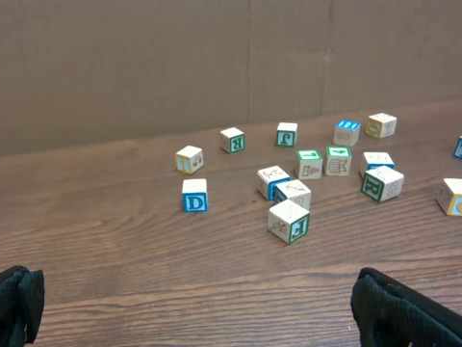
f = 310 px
**If a hand at the photo's centre reaches for the letter cube @ (461, 197), does it go left or right?**
Right

**Suppose the image is rotated so its left edge becomes the top edge. Would the letter cube @ (461, 197) be above or below the animal-picture cube @ (382, 181)?**
Below

